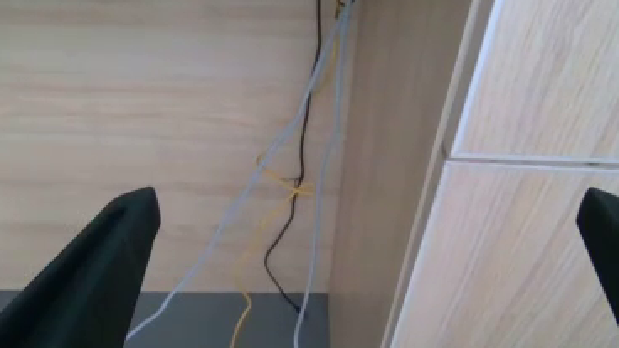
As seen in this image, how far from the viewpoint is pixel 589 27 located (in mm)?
282

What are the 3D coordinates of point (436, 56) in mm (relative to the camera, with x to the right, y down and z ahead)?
(77, -69, 347)

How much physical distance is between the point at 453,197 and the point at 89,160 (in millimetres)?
770

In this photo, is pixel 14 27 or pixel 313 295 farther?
pixel 313 295

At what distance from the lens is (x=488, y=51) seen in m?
0.290

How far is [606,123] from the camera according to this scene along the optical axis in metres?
0.319

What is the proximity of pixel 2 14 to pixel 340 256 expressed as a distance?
0.590 metres

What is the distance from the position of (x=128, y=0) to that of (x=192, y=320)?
633 mm

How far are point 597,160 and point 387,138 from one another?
0.209m

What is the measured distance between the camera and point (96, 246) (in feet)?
0.354

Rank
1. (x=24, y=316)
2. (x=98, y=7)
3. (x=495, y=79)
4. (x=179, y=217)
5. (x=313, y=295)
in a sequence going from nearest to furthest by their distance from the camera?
(x=24, y=316) → (x=495, y=79) → (x=98, y=7) → (x=179, y=217) → (x=313, y=295)

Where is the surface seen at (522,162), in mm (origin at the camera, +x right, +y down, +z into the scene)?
(128, -6, 338)

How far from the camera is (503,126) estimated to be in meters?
0.321

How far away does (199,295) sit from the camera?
118.6 cm

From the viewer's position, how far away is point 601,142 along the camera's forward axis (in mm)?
327

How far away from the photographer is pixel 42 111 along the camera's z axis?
3.010 ft

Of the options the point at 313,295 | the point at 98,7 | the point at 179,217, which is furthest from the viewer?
the point at 313,295

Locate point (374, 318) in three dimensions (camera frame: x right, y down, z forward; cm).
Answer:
(6.3, 14.1, 53.3)

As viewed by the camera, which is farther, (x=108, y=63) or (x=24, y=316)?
(x=108, y=63)

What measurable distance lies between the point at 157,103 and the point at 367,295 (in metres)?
0.483

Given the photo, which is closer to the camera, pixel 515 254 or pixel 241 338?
pixel 515 254

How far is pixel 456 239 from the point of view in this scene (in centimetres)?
38.4

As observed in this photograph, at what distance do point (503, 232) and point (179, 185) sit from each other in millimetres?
722
